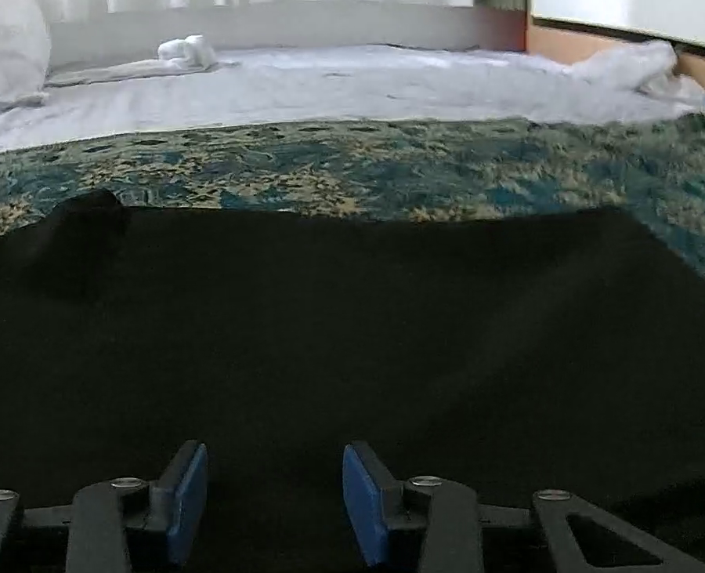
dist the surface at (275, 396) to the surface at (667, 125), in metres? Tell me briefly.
~0.773 m

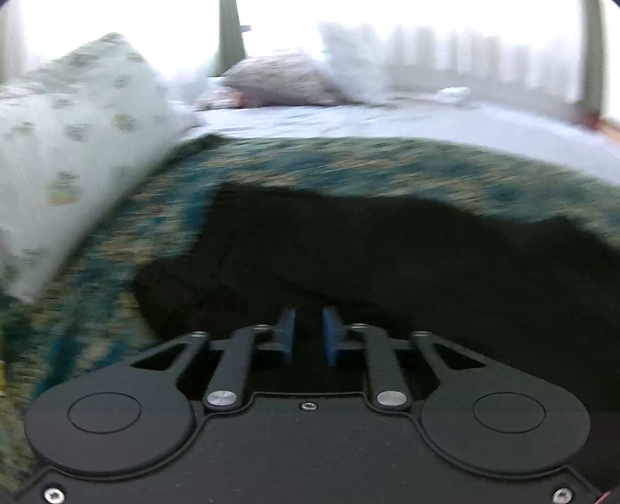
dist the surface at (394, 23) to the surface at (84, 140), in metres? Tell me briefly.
~1.542 m

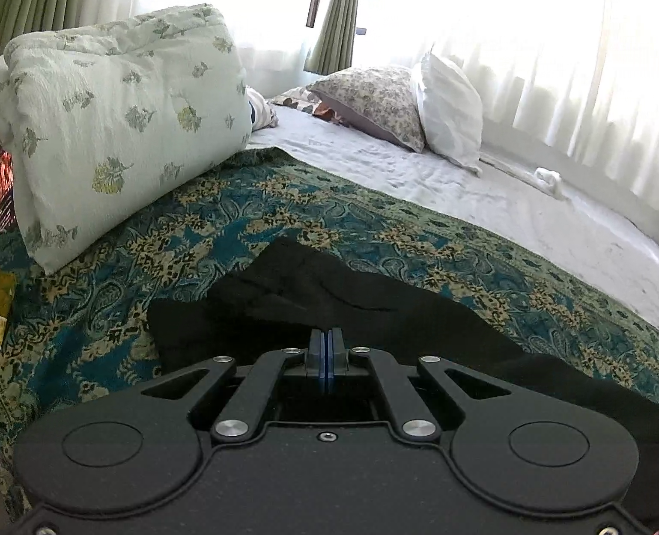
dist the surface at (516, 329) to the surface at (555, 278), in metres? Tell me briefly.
~0.202 m

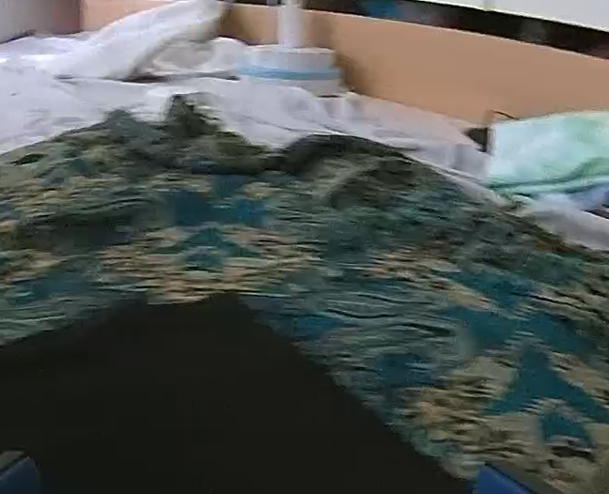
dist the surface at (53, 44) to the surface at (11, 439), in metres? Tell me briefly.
~1.339 m

